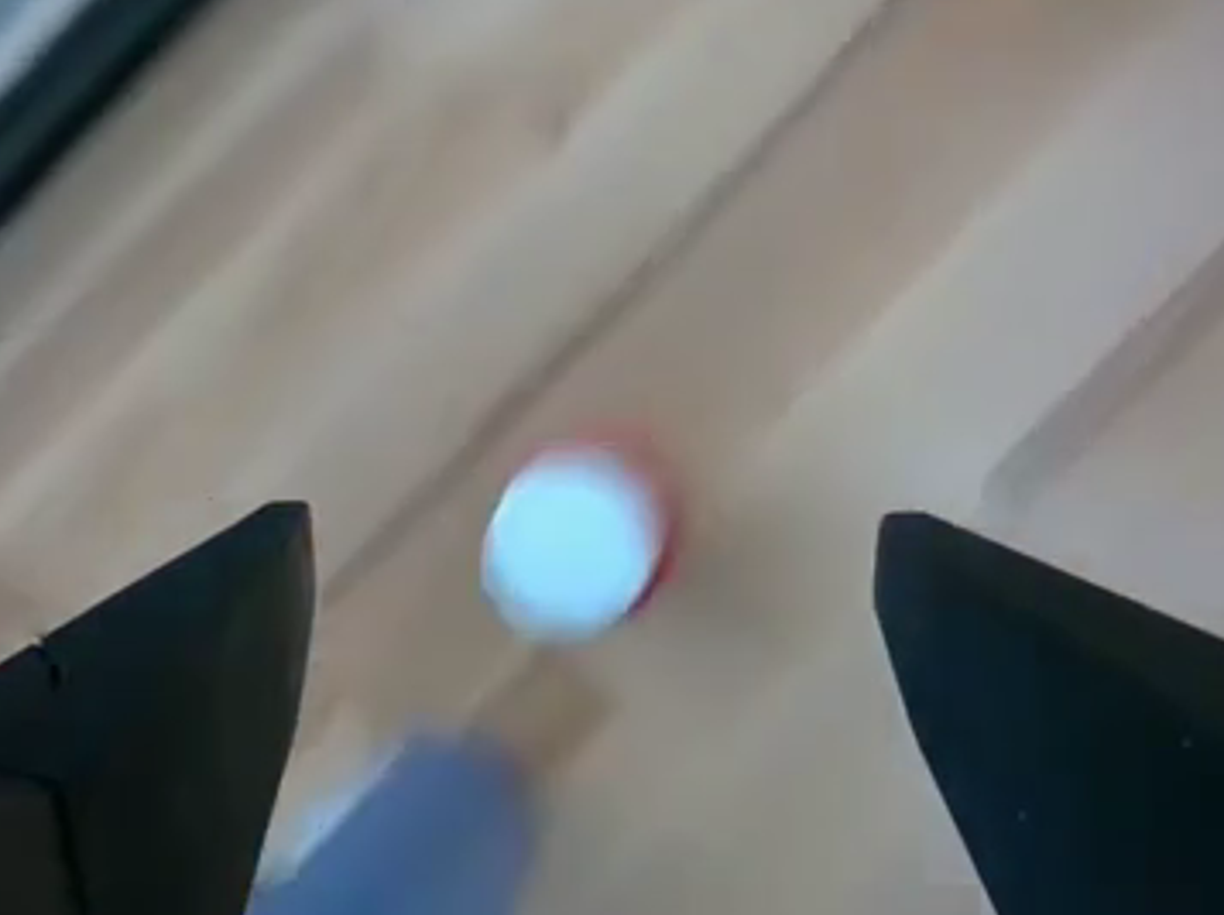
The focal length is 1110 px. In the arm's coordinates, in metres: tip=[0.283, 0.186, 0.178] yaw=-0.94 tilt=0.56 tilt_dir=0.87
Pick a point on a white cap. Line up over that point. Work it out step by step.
White cap: pixel (574, 532)
Spot straight below the gripper: (624, 562)
Offset right in the picture ≈ -0.008 m
Offset up in the picture ≈ 0.005 m
Picture right, in the arm's axes = (cos(yaw), sin(yaw)) = (cos(-0.94), sin(-0.94)) = (0.590, -0.808)
Picture up, in the arm's axes = (-sin(yaw), cos(yaw)) = (0.808, 0.590)
Move = offset right · picture right + offset up · picture up = -0.008 · (0.590, -0.808) + 0.005 · (0.808, 0.590) = (-0.001, 0.009) m
Goal = tip + move = (0.283, 0.186) + (-0.001, 0.009) = (0.282, 0.195) m
Distance to move = √((-0.001)² + 0.009²) = 0.009 m
Already lined up (within 0.02 m)? 0.009 < 0.02, so yes
